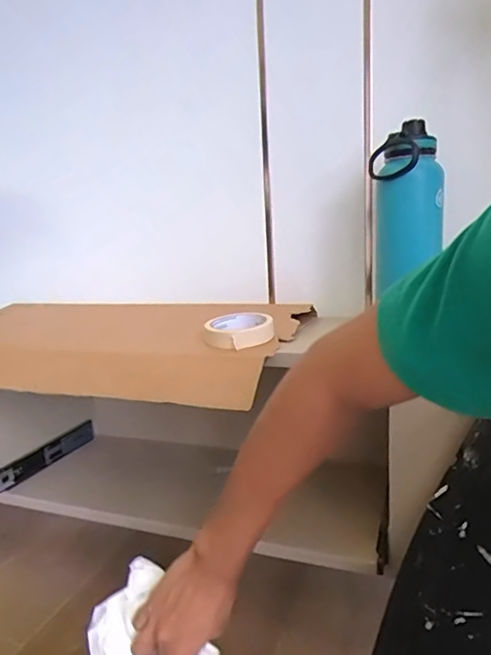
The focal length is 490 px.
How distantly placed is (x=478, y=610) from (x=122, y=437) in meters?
0.824

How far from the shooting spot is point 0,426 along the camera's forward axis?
873mm

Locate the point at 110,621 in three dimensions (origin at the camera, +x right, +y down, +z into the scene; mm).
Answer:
(-154, 335, 558)

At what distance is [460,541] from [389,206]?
421 millimetres

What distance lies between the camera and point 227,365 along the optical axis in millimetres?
632

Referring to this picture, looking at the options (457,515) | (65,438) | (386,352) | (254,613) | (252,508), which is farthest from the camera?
(65,438)

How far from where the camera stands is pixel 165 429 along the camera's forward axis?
1.036 metres

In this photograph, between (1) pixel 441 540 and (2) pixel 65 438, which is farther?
(2) pixel 65 438

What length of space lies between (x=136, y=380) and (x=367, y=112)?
579 mm

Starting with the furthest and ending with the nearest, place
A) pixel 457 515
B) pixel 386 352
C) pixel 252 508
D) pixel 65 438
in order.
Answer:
1. pixel 65 438
2. pixel 457 515
3. pixel 252 508
4. pixel 386 352

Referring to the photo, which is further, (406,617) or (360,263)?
(360,263)

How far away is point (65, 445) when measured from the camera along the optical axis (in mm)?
1026

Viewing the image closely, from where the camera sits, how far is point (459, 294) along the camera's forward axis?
28.6 centimetres

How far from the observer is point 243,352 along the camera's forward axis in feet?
2.151

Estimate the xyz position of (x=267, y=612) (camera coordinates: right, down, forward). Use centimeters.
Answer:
(3.9, 49.5, 85.2)

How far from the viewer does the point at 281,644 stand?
80.9 cm

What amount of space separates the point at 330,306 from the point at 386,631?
0.624 meters

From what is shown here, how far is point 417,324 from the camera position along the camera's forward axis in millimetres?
320

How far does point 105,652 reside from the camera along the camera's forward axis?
0.538m

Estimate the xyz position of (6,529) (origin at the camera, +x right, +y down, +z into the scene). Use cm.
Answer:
(-55.0, 46.4, 112.2)

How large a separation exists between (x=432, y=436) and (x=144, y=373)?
1.154 ft

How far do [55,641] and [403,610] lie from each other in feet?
1.934
